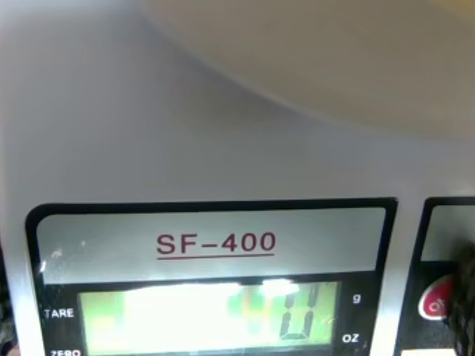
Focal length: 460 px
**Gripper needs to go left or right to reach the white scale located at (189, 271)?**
Left

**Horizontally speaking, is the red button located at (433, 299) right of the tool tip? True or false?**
True

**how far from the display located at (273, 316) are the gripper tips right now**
0.9 cm

